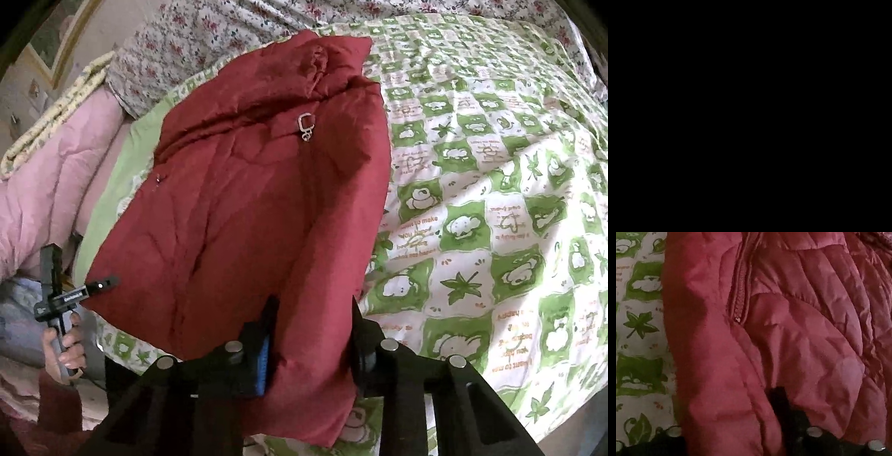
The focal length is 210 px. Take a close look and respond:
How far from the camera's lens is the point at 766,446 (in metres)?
0.08

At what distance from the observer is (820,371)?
14.6 centimetres

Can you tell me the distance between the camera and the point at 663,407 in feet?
0.41

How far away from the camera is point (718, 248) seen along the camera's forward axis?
5.70 inches

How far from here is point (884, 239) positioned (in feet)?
0.96

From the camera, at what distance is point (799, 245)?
200mm

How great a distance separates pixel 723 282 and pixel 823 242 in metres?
0.16

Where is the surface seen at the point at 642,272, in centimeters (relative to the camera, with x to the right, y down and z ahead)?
(-9.7, -6.3, 15.5)

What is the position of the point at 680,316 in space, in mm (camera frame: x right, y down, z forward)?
(-36, -14, 98)

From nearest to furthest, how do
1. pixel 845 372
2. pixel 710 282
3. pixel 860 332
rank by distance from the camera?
pixel 710 282, pixel 845 372, pixel 860 332

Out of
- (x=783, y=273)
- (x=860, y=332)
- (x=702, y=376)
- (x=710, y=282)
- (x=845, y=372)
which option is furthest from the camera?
(x=860, y=332)

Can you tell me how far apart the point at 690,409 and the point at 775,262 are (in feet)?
0.49

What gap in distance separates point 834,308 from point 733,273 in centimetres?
10.4

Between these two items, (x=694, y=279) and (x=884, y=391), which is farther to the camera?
(x=884, y=391)

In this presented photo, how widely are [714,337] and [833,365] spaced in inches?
3.98

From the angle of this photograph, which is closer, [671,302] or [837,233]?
[671,302]

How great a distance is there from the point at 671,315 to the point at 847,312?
0.17 metres

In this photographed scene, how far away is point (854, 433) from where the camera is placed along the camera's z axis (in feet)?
0.51

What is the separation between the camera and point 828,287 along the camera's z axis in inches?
7.68

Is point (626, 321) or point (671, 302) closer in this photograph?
point (671, 302)

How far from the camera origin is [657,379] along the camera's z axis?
13.5 centimetres

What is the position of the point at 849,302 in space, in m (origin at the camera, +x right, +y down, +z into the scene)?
(0.104, -0.044, 0.205)
